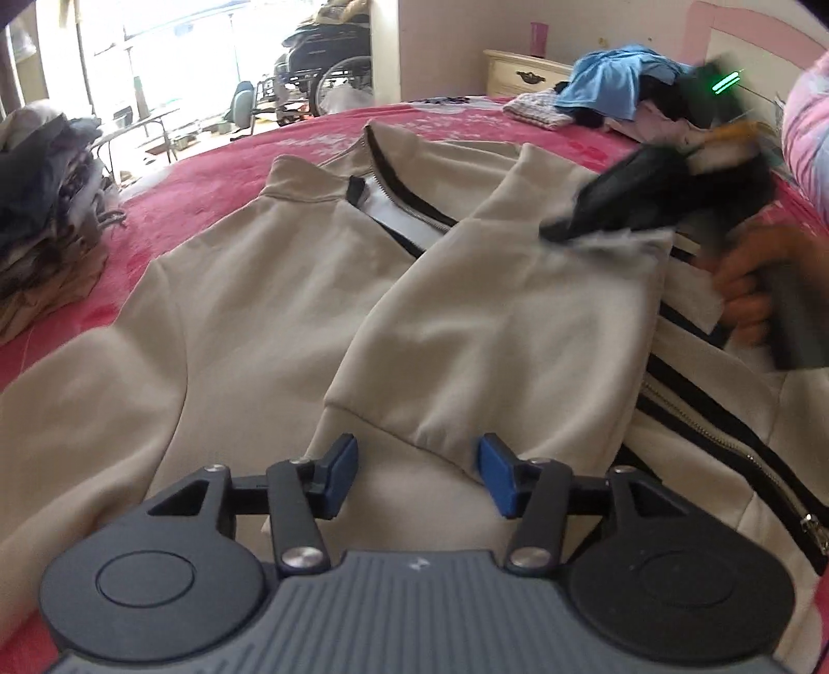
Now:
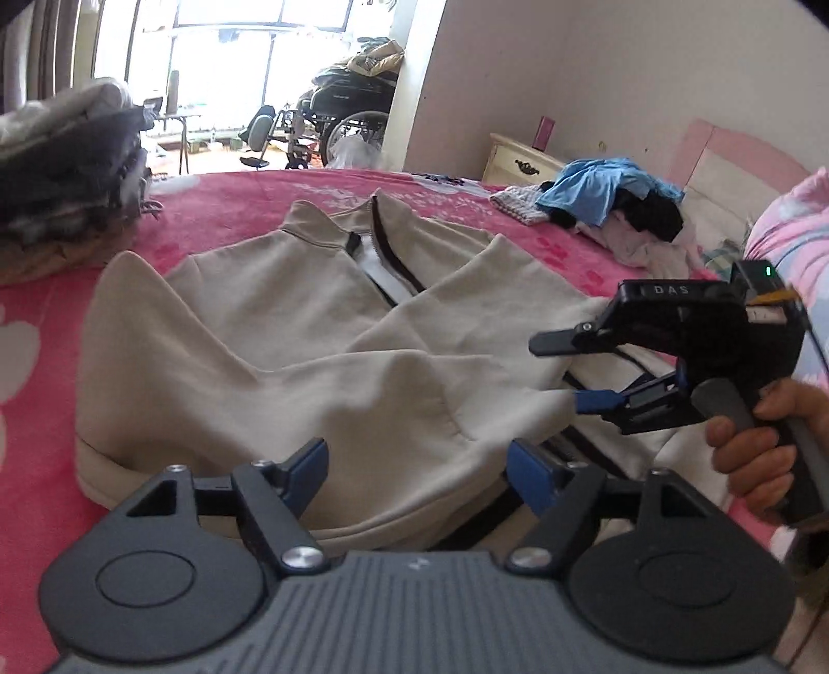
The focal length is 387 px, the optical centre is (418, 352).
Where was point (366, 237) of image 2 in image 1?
[369, 178]
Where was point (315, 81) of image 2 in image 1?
[285, 43]
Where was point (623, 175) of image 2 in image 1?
[643, 61]
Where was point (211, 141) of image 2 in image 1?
[199, 133]
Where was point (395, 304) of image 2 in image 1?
[420, 252]
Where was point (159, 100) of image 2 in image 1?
[128, 109]
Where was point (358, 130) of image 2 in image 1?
[344, 80]
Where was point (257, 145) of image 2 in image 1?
[244, 122]
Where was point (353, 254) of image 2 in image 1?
[358, 203]
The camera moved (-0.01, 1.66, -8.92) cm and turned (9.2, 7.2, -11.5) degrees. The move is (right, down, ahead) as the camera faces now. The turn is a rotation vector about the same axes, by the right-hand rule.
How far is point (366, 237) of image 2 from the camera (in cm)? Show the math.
Match in image 1: (369, 178)
Lens distortion: too large to triangulate
Depth by eye ≈ 49.6 cm
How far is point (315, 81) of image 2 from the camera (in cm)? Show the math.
Match in image 1: (285, 43)
Lens distortion: too large to triangulate
Depth by eye ≈ 172.5 cm
